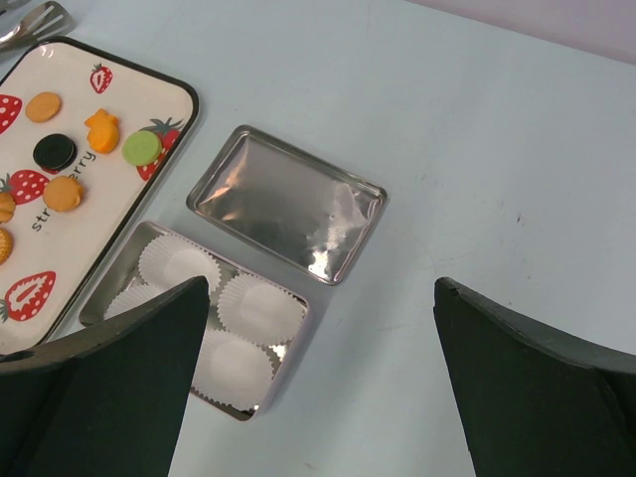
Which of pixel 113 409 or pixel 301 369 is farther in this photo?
pixel 301 369

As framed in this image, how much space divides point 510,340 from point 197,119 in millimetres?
454

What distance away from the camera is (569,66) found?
0.448m

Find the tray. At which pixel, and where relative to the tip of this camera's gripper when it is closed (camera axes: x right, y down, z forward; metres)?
[140,94], offset (-0.224, -0.198, 0.328)

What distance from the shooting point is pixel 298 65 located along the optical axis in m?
0.478

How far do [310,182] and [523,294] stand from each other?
0.796 feet

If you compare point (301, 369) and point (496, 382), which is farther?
point (301, 369)

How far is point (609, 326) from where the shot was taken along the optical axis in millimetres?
357

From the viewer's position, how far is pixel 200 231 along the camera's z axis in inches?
16.48

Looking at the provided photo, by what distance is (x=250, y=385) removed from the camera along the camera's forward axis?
33.7cm

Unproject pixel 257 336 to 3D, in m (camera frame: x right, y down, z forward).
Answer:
(-0.058, 0.086, 0.350)

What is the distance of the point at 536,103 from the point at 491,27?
0.119 m

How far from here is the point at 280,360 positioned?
13.50 inches

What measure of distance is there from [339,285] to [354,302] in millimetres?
22

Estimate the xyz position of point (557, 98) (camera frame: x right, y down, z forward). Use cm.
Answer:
(26.7, -16.1, 43.5)

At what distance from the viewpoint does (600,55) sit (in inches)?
17.97

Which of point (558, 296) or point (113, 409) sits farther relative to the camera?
point (558, 296)

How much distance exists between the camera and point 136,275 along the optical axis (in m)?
0.376
